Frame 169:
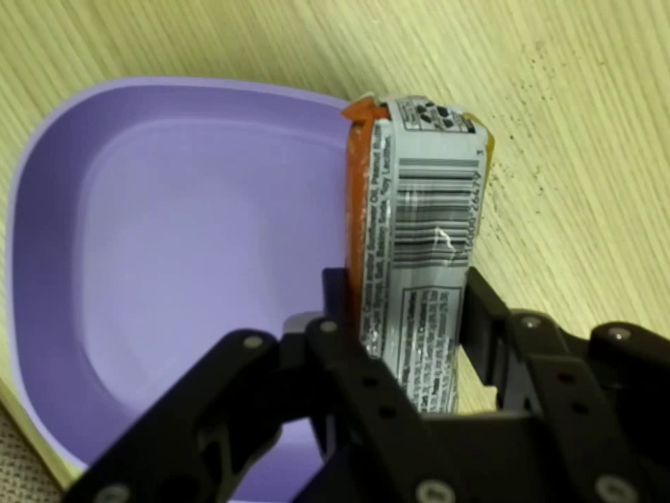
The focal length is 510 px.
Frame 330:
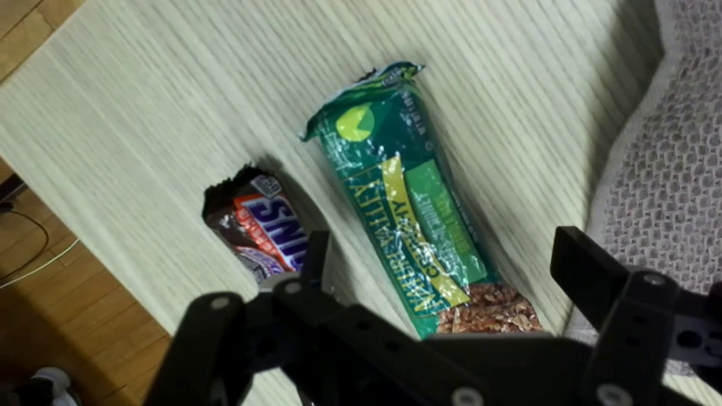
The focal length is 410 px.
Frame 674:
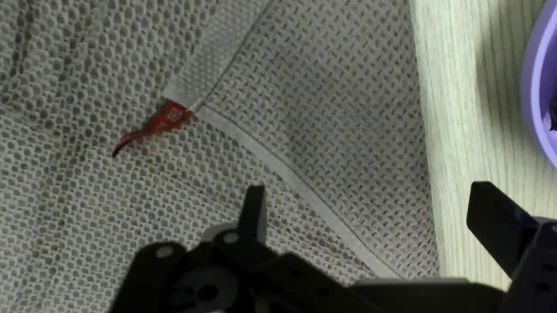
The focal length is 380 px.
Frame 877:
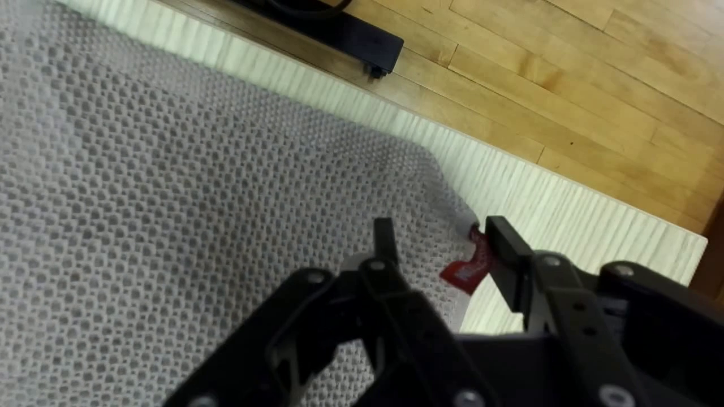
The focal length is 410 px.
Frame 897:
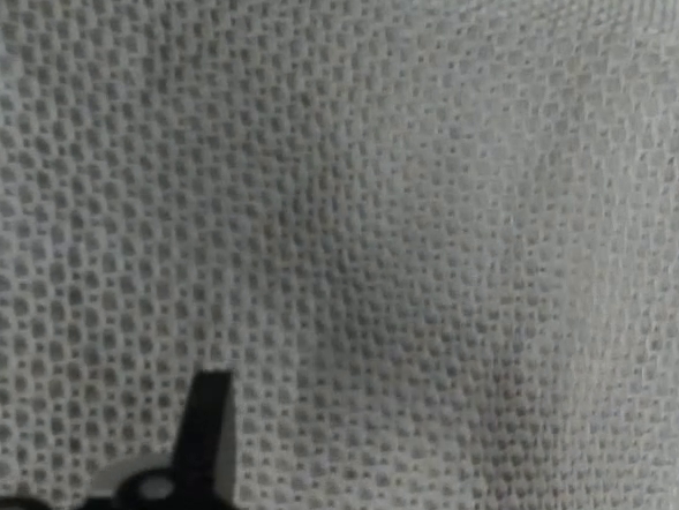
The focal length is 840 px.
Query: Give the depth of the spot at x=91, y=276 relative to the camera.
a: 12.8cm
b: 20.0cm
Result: b
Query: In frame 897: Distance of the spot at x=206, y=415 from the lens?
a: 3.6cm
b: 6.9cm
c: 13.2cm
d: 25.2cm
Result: c
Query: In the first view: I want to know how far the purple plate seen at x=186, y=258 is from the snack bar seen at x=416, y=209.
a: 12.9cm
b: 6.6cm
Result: a
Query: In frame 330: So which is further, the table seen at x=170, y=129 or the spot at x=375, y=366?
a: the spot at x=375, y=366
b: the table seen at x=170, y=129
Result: b
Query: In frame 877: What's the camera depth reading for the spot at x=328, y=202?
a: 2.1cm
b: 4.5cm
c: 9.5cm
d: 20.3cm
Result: d
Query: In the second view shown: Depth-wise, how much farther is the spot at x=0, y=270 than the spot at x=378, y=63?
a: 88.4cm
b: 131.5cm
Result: a
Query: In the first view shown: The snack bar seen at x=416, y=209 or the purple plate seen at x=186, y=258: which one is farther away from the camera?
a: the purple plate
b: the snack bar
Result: a
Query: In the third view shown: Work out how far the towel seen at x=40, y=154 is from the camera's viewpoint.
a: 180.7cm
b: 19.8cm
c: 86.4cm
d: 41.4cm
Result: b
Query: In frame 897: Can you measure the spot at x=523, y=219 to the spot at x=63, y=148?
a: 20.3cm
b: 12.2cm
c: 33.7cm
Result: b
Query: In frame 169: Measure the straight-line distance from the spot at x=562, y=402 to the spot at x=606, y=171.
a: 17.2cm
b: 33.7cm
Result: a
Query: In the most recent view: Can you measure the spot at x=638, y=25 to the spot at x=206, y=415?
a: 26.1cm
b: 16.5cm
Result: b
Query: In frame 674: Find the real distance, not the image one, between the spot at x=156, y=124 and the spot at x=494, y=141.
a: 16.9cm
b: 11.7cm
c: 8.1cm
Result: a
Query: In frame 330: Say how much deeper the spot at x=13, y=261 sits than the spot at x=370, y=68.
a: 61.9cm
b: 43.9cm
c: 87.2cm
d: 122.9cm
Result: c
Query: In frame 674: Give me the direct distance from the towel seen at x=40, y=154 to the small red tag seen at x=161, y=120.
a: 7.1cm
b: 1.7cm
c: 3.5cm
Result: a
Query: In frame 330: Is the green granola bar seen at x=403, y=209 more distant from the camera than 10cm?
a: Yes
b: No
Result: a
